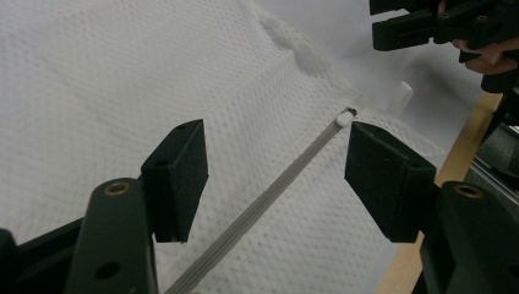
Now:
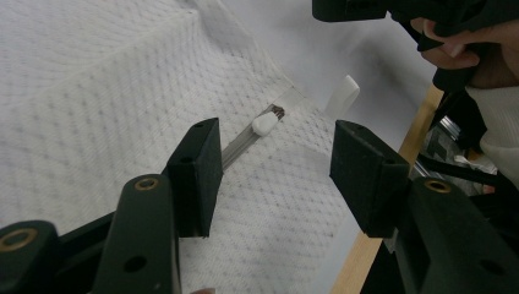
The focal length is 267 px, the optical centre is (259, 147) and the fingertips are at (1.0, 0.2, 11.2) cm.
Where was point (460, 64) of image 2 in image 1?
[502, 69]
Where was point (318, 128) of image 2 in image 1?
[383, 121]
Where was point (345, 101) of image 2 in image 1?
[402, 100]
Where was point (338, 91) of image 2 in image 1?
[395, 94]
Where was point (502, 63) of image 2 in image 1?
out of view
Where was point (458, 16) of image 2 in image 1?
[483, 34]
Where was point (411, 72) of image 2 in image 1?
[461, 80]
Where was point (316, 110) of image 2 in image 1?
[380, 110]
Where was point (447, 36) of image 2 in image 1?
[478, 48]
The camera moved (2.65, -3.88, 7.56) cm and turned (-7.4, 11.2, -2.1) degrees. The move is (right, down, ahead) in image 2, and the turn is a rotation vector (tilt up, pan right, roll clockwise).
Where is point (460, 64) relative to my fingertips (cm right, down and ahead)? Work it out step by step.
Same point in image 1: (502, 69)
Lens distortion: small
Corrected for the turn = (502, 69) rotated by (7.4, -11.2, 2.1) degrees = (430, 51)
Parallax in x = 430 - 460 = -30 px
Pixels from centre = 430 - 259 = 171 px
Depth = (focal length · move right - pixels from centre · move ahead) / parallax = (267 · 2.65 - 171 · 7.56) / (-30) = (707.55 - 1292.76) / (-30) = -585.21 / (-30) = 19.5 cm
Right of the camera ≈ 14.9 cm
Down from the camera ≈ -6.1 cm
From the fingertips = (right, down, depth) - fingertips = (14.9, -6.1, 19.5) - (1.0, 0.2, 11.2) = (13.9, -6.3, 8.3) cm
Would the fingertips close on that exact spot? no
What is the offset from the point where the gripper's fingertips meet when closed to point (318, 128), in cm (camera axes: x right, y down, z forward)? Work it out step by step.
Same point in image 1: (383, 121)
Lens distortion: small
Corrected for the turn = (383, 121) rotated by (7.4, -11.2, 2.1) degrees = (327, 92)
Parallax in y = 92 - 128 = -36 px
Pixels from centre = 92 - 147 = -55 px
Depth = (focal length · move down - pixels from centre · move ahead) / parallax = (267 · (-3.88) - (-55) · 7.56) / (-36) = (-1035.96 - (-415.8)) / (-36) = -620.16 / (-36) = 17.2 cm
Right of the camera = (x - centre x) · depth / focal length = (318 - 259) · 17.2 / 267 = 3.8 cm
Down from the camera = (y - centre y) · depth / focal length = (128 - 147) · 17.2 / 267 = -1.2 cm
From the fingertips = (right, down, depth) - fingertips = (3.8, -1.2, 17.2) - (1.0, 0.2, 11.2) = (2.8, -1.4, 6.0) cm
Would the fingertips close on that exact spot? no
